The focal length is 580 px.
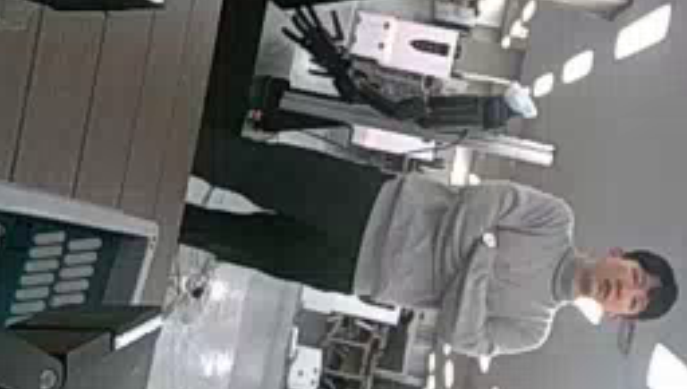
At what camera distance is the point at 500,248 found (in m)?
1.630

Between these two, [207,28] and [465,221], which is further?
[465,221]

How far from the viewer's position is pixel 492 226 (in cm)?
161.8

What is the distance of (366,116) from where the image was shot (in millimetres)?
2338

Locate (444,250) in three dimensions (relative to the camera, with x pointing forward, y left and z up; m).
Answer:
(1.668, -0.293, -0.162)

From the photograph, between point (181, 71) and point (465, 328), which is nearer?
point (181, 71)

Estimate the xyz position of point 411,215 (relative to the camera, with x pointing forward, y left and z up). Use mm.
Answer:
(1710, -205, -63)

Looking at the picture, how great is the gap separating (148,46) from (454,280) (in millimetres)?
1200

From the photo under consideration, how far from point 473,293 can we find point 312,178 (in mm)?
594

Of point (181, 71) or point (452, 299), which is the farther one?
point (452, 299)

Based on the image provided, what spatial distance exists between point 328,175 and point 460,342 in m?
0.630

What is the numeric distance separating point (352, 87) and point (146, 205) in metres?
1.531

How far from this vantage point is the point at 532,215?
5.282ft

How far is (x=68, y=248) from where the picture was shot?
17.66 inches

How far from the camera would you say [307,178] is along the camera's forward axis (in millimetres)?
1813

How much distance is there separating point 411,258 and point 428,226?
4.13 inches

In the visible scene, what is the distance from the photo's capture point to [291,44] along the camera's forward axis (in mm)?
2592

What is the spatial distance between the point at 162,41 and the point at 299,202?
43.75 inches

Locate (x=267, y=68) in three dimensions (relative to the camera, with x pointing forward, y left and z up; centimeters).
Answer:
(237.6, 30.0, 50.9)

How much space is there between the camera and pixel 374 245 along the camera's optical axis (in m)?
1.728

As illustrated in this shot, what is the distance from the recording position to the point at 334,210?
1.764 meters
